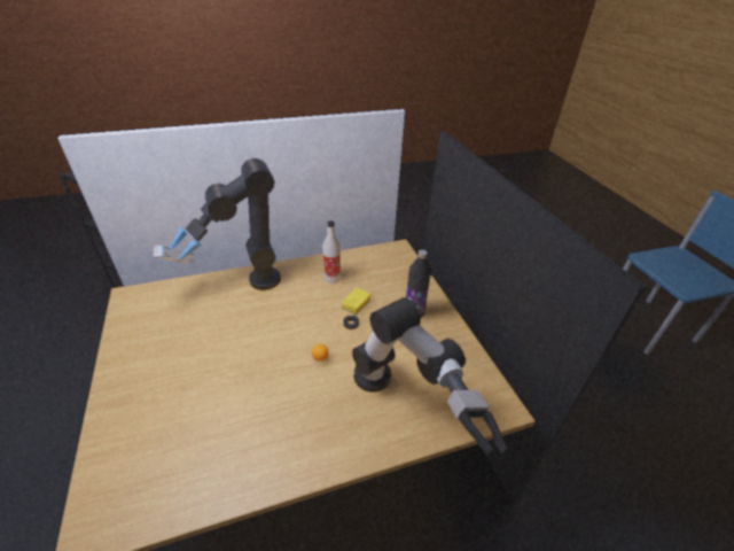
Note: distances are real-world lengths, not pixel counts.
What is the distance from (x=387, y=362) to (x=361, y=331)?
293 millimetres

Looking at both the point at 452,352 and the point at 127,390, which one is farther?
the point at 127,390

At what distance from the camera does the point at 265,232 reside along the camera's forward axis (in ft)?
5.503

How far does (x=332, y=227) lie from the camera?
171.0 cm

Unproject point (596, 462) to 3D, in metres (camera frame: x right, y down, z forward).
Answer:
(1.104, 0.895, 1.988)

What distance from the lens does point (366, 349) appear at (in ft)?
4.408

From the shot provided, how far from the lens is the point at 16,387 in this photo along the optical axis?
2.214 m

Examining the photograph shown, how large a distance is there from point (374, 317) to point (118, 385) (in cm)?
94.2

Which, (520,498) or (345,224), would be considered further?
(345,224)

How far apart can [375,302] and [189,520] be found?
3.296ft

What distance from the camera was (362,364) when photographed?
1.361m

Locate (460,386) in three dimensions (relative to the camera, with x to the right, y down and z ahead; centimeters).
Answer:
(25.9, 30.7, 114.9)

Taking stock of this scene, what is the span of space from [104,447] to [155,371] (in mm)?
286

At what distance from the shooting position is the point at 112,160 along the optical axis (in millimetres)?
1659

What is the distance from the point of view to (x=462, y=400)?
3.603 ft

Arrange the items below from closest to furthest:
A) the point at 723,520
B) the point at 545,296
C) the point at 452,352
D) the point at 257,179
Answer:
1. the point at 452,352
2. the point at 545,296
3. the point at 257,179
4. the point at 723,520

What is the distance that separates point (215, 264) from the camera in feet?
6.896

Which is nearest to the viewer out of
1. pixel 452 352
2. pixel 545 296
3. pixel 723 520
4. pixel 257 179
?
pixel 452 352

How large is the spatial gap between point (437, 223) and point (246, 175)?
0.960 metres

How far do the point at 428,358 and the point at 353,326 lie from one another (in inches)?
19.56

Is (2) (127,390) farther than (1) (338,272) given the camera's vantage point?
No

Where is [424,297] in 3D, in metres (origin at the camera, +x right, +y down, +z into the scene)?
(0.230, 0.089, 1.642)

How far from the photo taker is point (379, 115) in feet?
6.230
